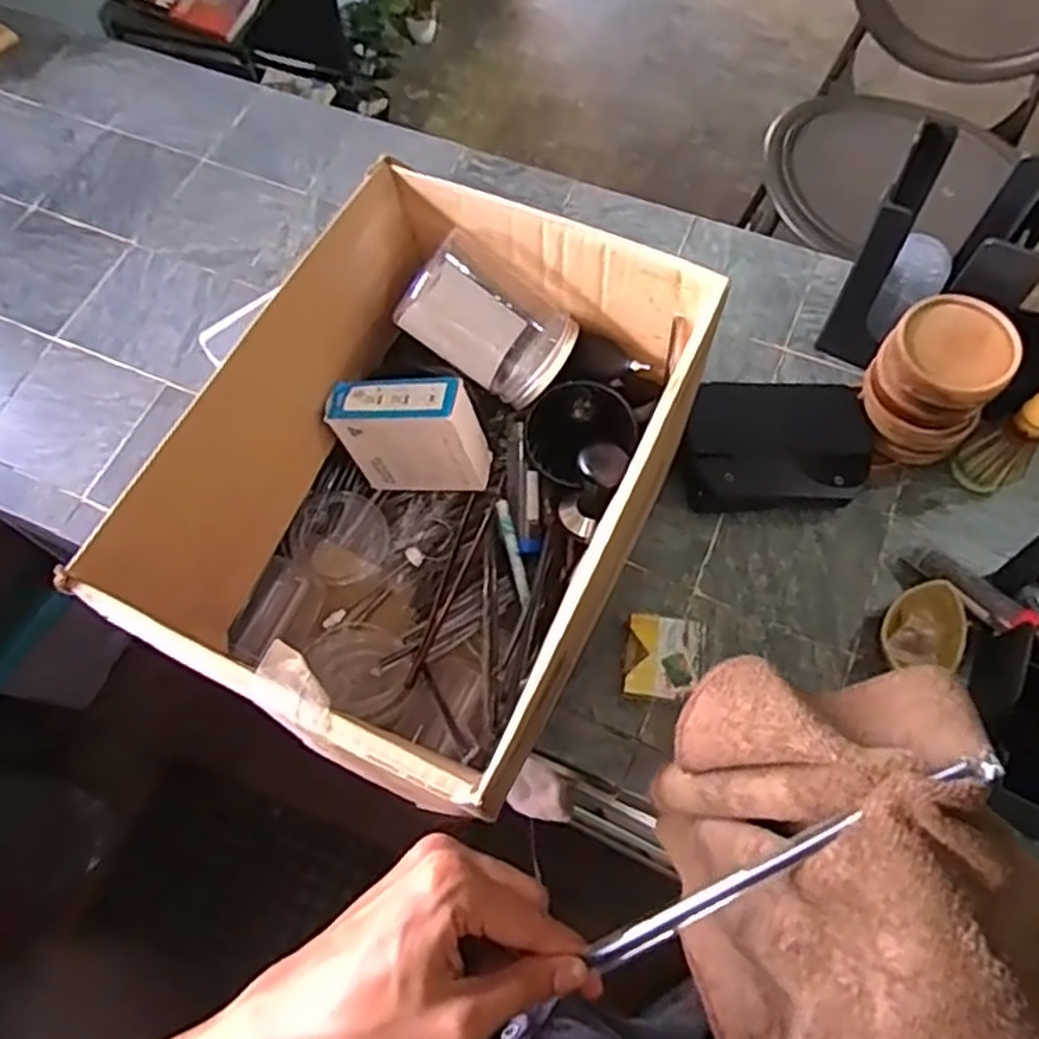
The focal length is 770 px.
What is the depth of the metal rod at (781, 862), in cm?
30.6
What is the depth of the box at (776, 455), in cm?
74.8
